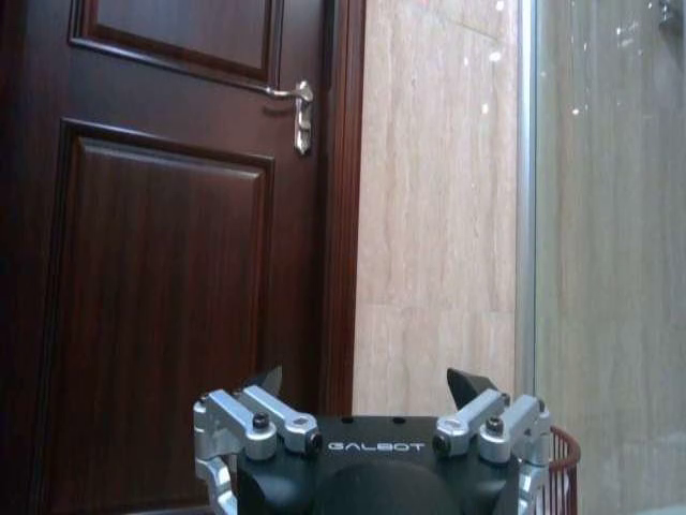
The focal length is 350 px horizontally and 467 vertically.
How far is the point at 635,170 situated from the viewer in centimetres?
118.3

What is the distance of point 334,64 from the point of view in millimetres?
835

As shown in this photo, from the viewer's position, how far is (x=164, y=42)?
2.567 feet

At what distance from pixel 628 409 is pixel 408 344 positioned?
0.810 metres

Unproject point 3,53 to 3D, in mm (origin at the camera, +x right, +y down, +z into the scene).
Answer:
(-677, -312, 680)

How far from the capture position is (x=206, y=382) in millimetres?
790

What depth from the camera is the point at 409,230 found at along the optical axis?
86.4 cm

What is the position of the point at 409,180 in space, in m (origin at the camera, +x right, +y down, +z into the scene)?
(0.151, -0.158, 0.872)

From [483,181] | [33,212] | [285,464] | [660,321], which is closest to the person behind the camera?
[285,464]

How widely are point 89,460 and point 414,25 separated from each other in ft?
3.479

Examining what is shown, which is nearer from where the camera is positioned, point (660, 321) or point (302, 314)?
point (302, 314)

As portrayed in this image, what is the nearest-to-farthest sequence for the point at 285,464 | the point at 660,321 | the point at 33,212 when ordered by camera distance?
the point at 285,464
the point at 33,212
the point at 660,321

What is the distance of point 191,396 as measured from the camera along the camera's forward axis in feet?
2.551

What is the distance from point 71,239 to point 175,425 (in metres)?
0.361

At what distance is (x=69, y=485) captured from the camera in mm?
699

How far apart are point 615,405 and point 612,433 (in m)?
0.068

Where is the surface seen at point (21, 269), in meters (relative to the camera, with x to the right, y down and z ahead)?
(-0.640, 0.006, 0.675)

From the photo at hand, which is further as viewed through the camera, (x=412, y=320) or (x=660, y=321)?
(x=660, y=321)

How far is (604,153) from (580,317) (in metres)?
0.421

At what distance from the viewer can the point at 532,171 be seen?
0.964m

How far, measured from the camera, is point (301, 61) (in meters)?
0.891

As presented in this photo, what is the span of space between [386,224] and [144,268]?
549 millimetres

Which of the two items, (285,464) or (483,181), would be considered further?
(483,181)
